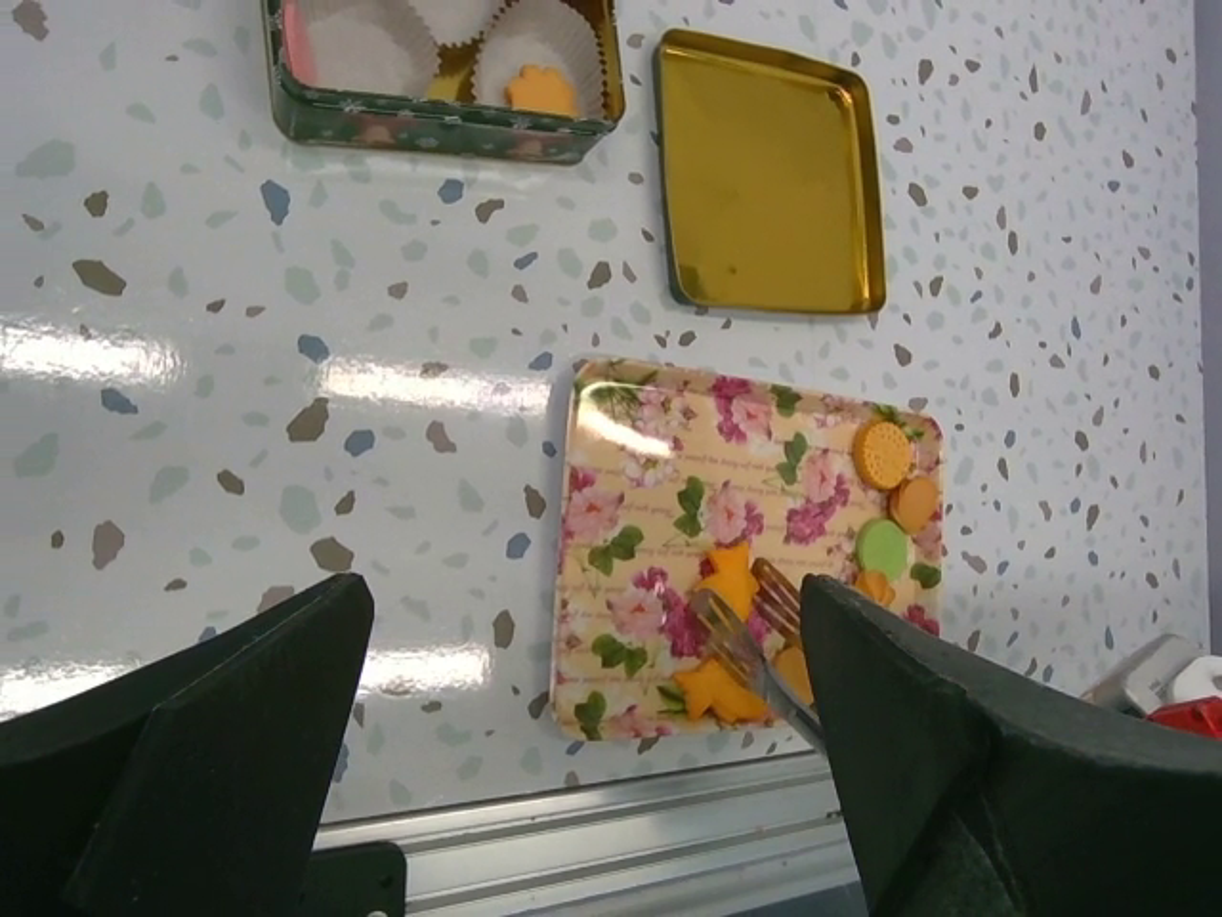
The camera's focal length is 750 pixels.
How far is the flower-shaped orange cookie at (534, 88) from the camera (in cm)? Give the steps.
Actual span ≈ 3.8 cm
Edge pixels: (509, 85), (575, 94)
Span in the image = √((575 - 509)² + (94 - 85)²) = 67 px
Distance from the camera = focal length · actual span / span in the image = 750 · 3.8 / 67 = 42.5 cm
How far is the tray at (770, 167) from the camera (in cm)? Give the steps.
Actual span ≈ 17.6 cm
Edge pixels: (760, 47), (780, 310)
Span in the image = √((780 - 760)² + (310 - 47)²) = 264 px
Distance from the camera = focal length · actual span / span in the image = 750 · 17.6 / 264 = 50.0 cm
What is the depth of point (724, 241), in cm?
48.2
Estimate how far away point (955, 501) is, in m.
0.570
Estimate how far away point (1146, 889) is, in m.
0.056
